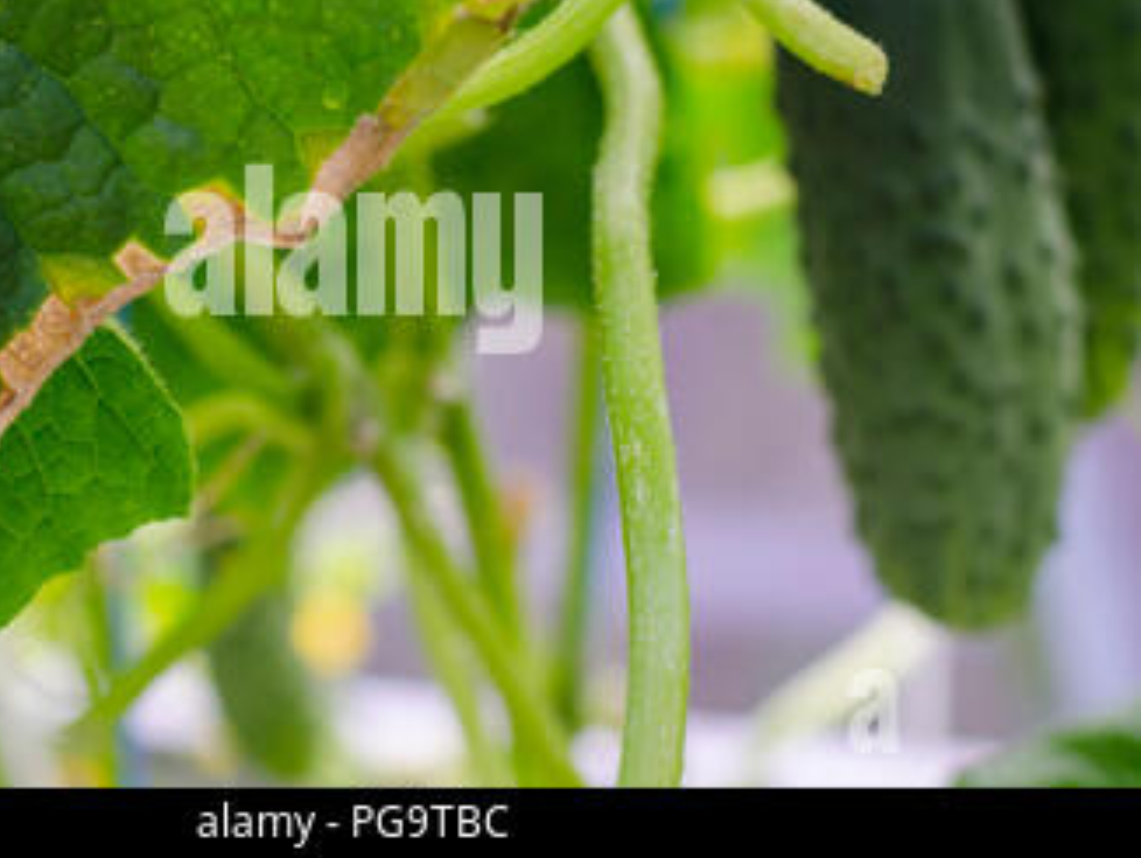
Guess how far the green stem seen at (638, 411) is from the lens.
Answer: ~30.5cm.
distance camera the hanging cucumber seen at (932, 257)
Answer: ~43.1cm.
